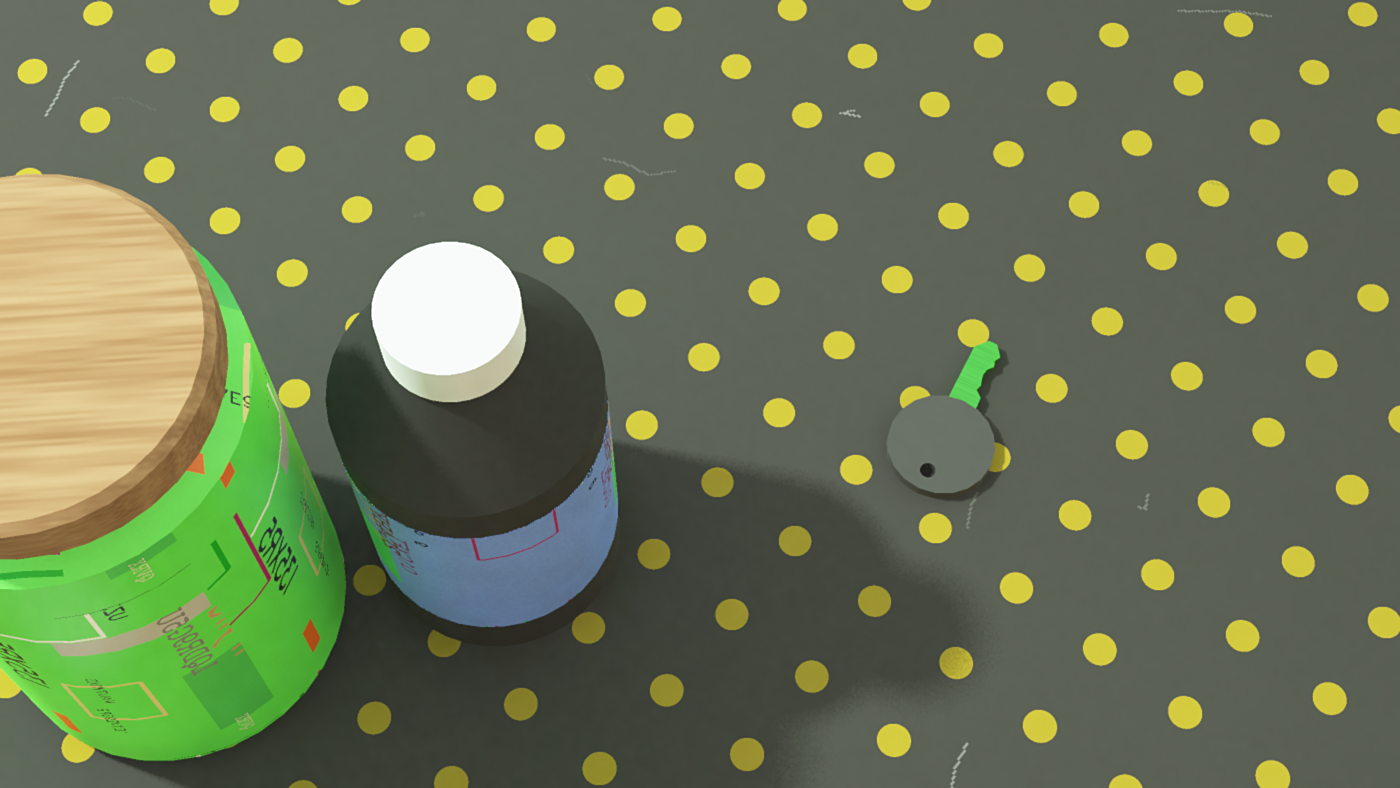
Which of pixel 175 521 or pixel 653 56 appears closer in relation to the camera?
pixel 175 521

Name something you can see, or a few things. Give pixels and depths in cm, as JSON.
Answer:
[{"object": "key", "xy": [946, 435], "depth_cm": 55.0}]

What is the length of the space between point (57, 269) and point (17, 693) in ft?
0.52

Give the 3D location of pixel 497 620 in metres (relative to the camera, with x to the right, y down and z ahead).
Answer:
(-0.049, 0.054, 0.513)

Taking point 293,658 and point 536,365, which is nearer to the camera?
point 536,365

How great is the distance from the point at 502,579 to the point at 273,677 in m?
0.06

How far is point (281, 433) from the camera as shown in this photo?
45.2cm

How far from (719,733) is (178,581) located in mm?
151

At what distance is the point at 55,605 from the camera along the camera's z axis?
413mm

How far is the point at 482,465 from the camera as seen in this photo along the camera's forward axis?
0.45m

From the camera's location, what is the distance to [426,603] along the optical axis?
51.3 cm

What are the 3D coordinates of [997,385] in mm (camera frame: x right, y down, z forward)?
(78, -2, 560)

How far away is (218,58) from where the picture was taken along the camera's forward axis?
60.4 cm

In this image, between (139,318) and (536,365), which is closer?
(139,318)

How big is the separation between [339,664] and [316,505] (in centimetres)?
5.4

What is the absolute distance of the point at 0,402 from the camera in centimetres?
39.8

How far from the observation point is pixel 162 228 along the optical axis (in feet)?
1.36

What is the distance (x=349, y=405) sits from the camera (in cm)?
45.5
